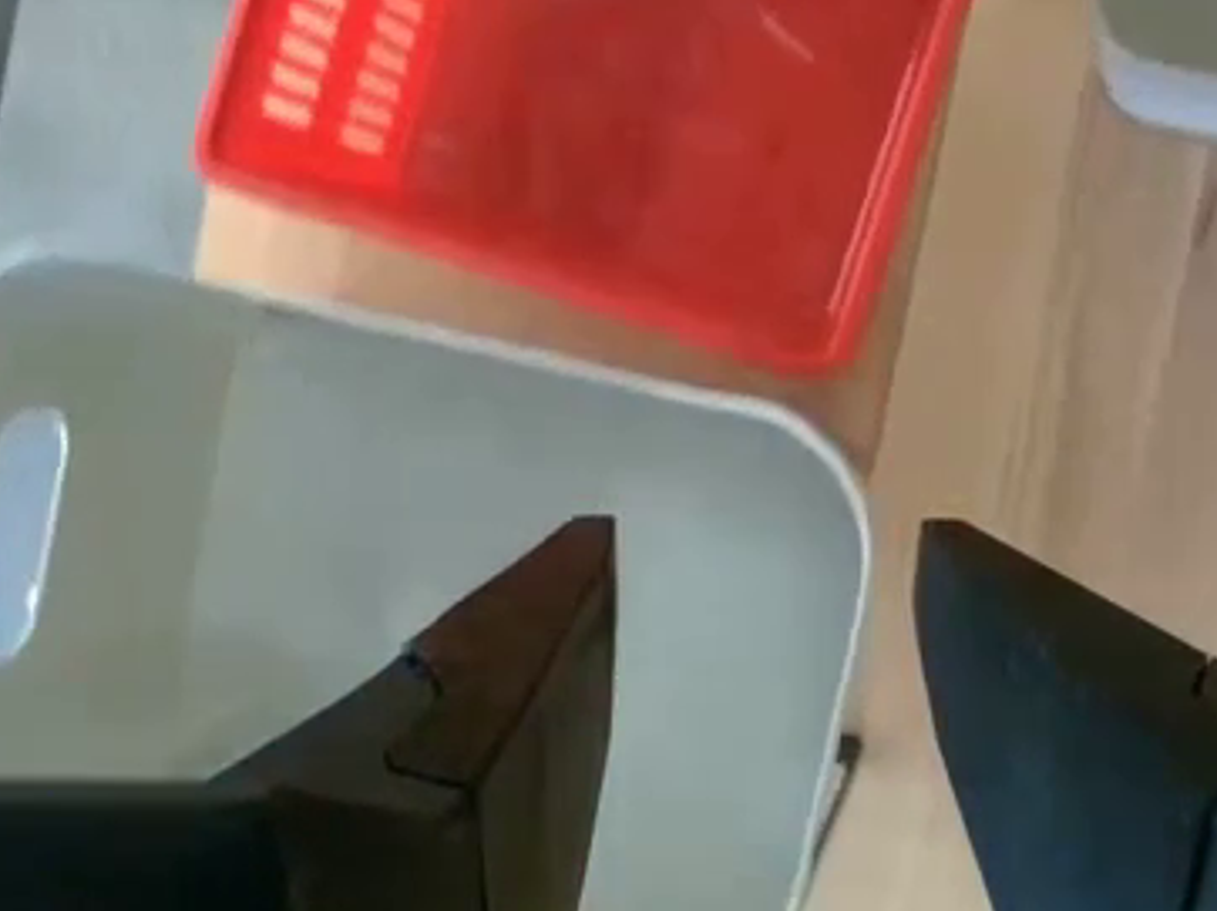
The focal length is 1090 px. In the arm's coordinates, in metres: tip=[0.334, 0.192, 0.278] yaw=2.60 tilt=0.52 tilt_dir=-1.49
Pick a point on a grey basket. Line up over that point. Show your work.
Grey basket: pixel (378, 576)
Spot straight below the gripper: (980, 488)
Gap right in the picture: about -0.146 m
Gap up in the picture: about -0.020 m
Picture right, in the arm's axes = (cos(yaw), sin(yaw)) = (cos(2.60), sin(2.60)) = (-0.857, 0.516)
Picture up, in the arm's axes = (-sin(yaw), cos(yaw)) = (-0.516, -0.857)
Move = gap right * picture right + gap up * picture up = -0.146 * (-0.857, 0.516) + (-0.020) * (-0.516, -0.857) = (0.135, -0.058) m
Goal = tip + move = (0.334, 0.192) + (0.135, -0.058) = (0.469, 0.134) m
Distance to move = sqrt(0.135^2 + (-0.058)^2) = 0.147 m
Lined up before the move (within 0.02 m)? 0.147 >= 0.02, so no
